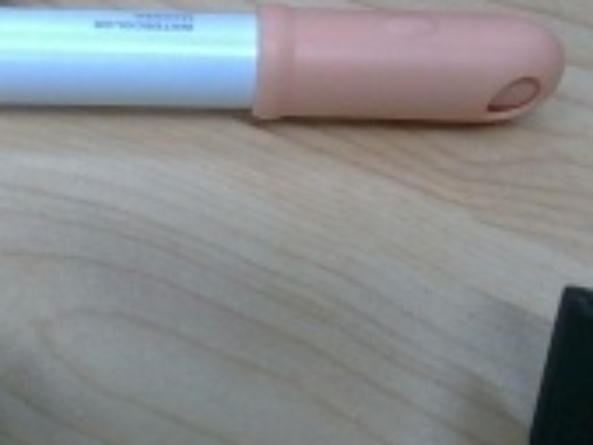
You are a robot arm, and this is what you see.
### Relative to the camera, is the spot at pixel (556, 169) farther off than the spot at pixel (124, 275)? True or false?
True

### Range to the spot at pixel (580, 376)?
About 8.8 centimetres

### I'd like the distance from the camera to the peach-capped marker located at (117, 54).
About 11.6 centimetres

### Can you tell how far the spot at pixel (591, 145) is from the camera?
About 13.7 centimetres

